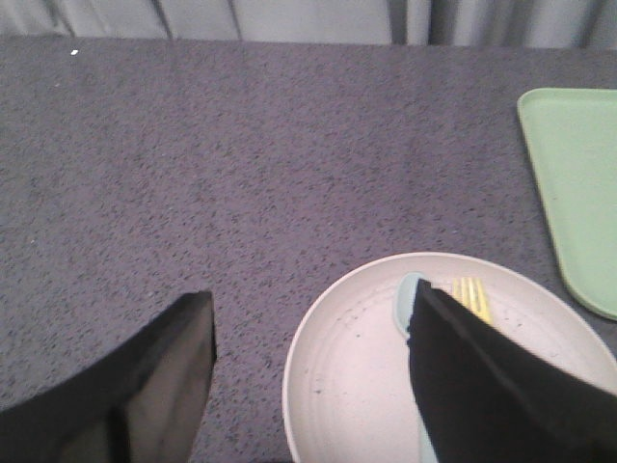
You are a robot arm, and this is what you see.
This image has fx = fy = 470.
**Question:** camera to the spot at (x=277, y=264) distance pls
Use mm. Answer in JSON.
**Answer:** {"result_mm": 373}

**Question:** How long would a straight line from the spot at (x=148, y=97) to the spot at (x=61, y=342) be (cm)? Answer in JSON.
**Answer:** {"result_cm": 29.4}

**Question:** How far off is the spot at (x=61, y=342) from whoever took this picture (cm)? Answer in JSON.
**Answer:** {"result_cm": 33.8}

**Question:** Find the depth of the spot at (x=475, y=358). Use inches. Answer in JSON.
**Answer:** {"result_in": 3.4}

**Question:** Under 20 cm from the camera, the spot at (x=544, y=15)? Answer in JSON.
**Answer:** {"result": false}

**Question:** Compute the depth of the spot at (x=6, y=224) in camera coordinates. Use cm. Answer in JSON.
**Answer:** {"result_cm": 41.7}

